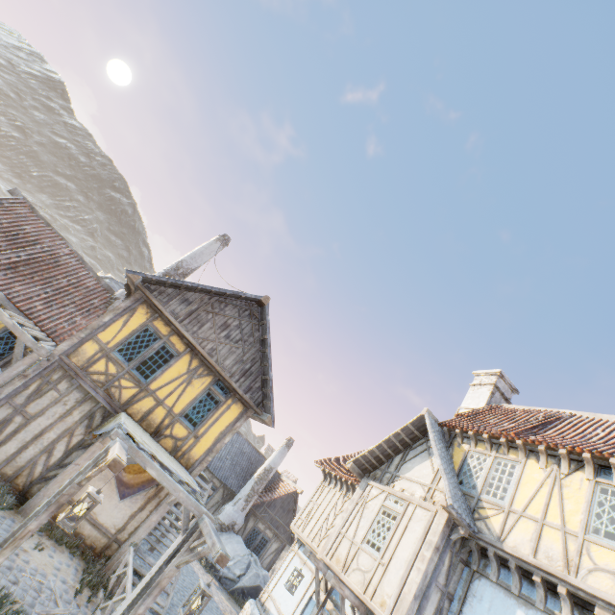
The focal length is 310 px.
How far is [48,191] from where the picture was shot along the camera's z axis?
77812 mm

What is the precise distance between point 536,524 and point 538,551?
600 millimetres

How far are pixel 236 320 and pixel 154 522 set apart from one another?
6651 mm

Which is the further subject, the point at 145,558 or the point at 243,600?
the point at 243,600

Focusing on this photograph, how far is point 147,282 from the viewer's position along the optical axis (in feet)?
33.7

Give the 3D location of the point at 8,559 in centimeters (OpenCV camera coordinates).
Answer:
(-625, 527, 642)

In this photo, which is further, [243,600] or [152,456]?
[243,600]

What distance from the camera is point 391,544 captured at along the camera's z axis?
29.7 feet

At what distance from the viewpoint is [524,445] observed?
9.05 metres

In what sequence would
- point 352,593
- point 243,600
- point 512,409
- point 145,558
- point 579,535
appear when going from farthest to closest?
point 243,600 > point 512,409 > point 145,558 > point 352,593 > point 579,535

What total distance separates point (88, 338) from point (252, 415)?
6.19 m

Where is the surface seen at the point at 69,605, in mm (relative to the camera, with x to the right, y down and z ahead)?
(-5206, 6531, 6730)

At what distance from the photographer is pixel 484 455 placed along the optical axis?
9.87 m

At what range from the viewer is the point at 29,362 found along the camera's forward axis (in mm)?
8719

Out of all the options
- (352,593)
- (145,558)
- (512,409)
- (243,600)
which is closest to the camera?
(352,593)

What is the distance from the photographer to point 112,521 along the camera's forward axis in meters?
9.03

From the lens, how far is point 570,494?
764 cm

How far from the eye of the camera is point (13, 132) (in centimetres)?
7556

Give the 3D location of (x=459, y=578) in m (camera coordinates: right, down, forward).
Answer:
(4.06, 7.24, 8.20)

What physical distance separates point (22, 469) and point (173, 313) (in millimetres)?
5623

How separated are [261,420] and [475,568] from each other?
740 cm

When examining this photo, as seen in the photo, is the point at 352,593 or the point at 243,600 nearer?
the point at 352,593

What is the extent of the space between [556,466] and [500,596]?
349cm
